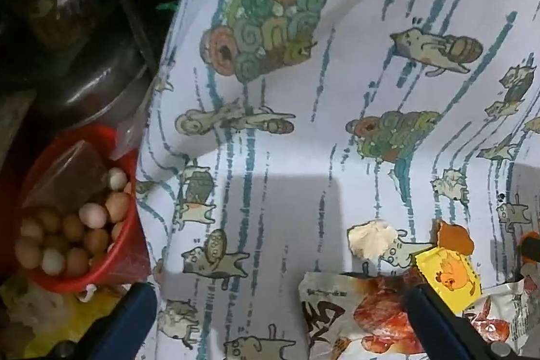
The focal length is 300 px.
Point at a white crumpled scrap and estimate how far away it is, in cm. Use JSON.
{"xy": [372, 238], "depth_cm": 22.7}
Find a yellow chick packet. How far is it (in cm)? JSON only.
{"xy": [450, 275], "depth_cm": 20.7}
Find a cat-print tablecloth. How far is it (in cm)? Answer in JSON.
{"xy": [334, 76], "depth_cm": 16.3}
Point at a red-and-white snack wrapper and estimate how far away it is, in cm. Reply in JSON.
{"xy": [348, 321], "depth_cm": 19.0}
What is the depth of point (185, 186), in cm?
24.0
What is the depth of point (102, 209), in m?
0.388
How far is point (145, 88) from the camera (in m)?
0.409
